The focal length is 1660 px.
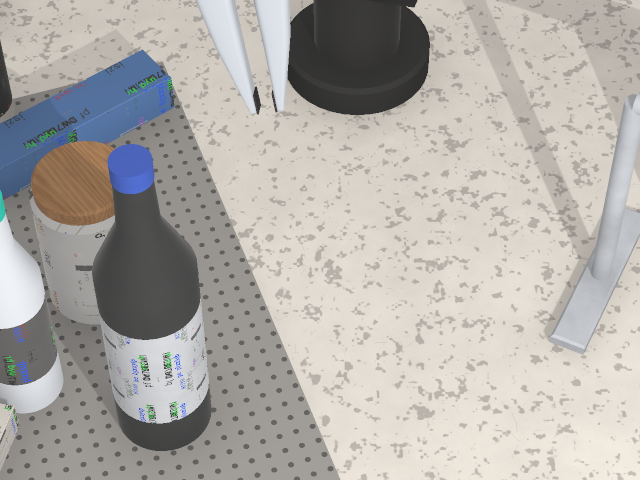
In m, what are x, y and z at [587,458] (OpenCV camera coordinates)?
(0.212, 0.173, 1.311)

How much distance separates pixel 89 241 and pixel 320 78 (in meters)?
0.329

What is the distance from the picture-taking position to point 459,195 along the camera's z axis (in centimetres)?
148.6

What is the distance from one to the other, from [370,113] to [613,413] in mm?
381

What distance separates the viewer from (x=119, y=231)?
3.763 feet

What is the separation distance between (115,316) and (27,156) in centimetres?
32.6

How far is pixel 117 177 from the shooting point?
43.28 inches

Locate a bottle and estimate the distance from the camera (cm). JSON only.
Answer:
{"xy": [150, 313], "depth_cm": 117.5}

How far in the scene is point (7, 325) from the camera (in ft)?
4.088

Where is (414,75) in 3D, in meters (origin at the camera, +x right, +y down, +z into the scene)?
(0.088, -0.153, 1.539)

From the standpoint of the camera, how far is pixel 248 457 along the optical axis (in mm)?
1310

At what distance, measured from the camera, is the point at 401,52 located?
155.2cm

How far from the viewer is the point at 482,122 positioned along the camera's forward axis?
1.543 meters

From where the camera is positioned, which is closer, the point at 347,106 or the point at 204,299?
the point at 204,299

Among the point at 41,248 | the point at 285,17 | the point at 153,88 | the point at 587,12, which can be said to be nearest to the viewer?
the point at 285,17

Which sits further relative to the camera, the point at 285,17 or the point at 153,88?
the point at 153,88

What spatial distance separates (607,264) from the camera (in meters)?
1.391

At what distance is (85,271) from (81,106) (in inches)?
8.85
